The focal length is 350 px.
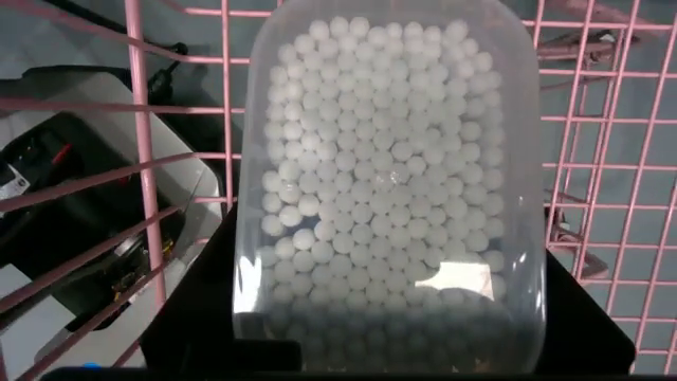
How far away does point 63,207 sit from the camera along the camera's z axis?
2.029 ft

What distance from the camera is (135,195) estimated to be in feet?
1.965

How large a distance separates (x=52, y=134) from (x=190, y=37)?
0.347 metres

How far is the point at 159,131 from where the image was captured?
0.575 metres

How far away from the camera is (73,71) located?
1.839 ft

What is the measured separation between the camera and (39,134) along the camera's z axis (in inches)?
23.61

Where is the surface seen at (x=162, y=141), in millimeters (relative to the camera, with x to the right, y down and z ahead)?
(-287, -83, 578)

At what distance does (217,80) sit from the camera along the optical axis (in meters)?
0.817

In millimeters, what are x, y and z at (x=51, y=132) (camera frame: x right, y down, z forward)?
(-487, -100, 596)

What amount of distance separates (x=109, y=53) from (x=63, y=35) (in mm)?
105

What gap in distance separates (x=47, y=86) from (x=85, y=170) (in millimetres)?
146

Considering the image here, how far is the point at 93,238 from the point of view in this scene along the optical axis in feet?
2.072

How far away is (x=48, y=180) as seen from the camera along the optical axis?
61.9cm

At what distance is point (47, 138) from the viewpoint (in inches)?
23.60

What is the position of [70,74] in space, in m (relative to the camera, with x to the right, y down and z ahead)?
(-0.428, -0.189, 0.561)
